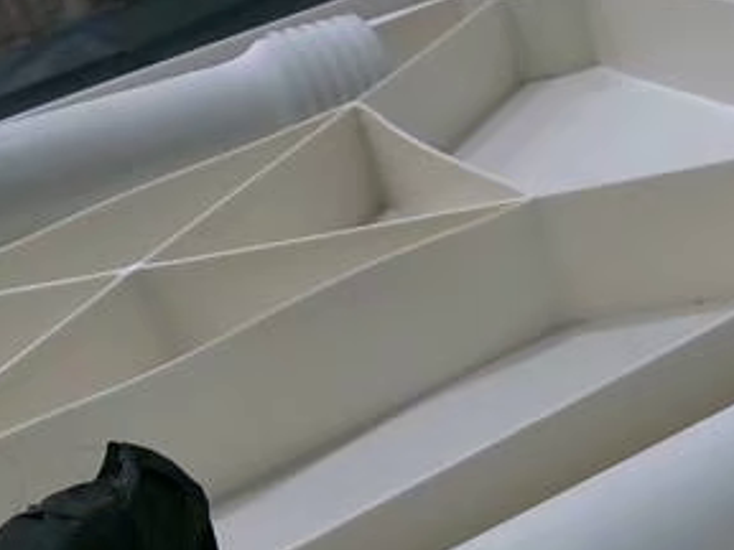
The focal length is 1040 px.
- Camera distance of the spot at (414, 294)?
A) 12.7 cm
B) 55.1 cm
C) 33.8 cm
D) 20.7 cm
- D)
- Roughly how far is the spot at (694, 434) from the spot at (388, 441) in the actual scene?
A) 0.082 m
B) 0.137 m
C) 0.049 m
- A)
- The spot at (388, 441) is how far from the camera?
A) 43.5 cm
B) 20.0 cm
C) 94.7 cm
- B)
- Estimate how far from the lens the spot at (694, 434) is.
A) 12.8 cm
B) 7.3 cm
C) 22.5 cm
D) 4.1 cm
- A)
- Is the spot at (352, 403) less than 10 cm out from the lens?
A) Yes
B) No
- B)
